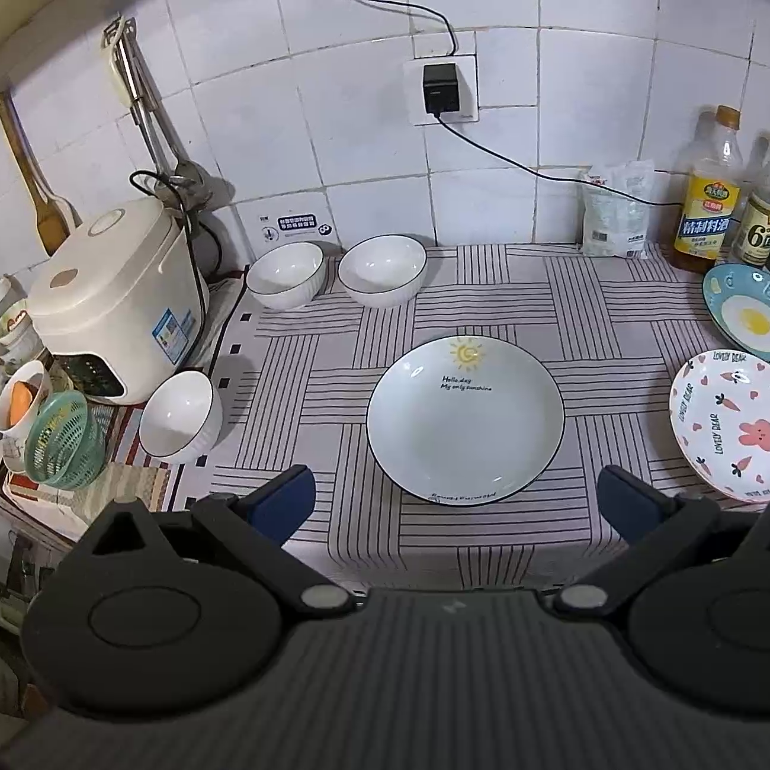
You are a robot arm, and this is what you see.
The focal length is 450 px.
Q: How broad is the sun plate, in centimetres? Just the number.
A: 19.0
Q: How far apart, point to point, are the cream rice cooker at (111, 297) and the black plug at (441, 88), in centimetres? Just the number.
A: 39.6
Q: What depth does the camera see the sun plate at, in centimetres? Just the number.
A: 43.2
